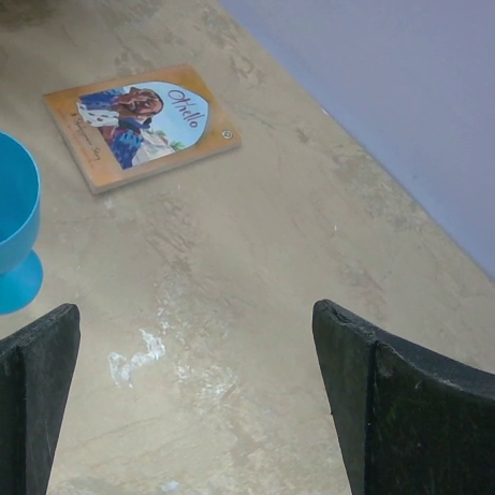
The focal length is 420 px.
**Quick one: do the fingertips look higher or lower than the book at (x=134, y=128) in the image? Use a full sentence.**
In the image, the fingertips appear lower than the book at (x=134, y=128).

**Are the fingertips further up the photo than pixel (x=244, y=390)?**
Yes.

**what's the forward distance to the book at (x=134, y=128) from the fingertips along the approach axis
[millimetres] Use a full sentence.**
Depth-wise, along the approach, the book at (x=134, y=128) lies in front of the fingers by 337 millimetres.

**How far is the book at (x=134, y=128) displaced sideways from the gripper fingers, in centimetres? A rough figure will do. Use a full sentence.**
The left/right displacement of the book at (x=134, y=128) relative to the tool tip is 7 centimetres left.

